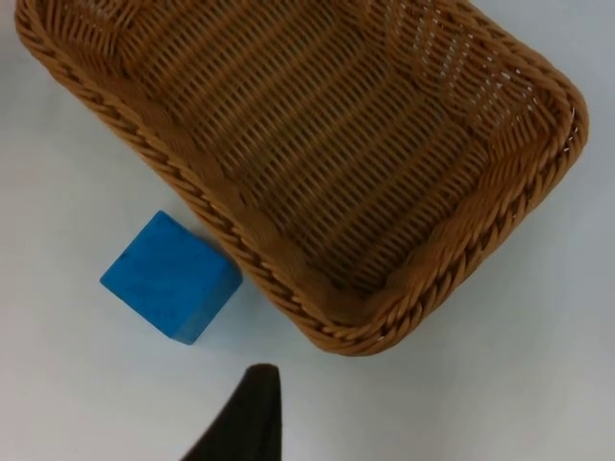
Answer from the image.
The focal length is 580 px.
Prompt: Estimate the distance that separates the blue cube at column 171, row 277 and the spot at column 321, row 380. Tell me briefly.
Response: 104 mm or so.

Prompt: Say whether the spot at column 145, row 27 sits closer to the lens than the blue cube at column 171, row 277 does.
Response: no

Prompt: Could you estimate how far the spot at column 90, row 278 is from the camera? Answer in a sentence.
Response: I'd estimate 355 mm.

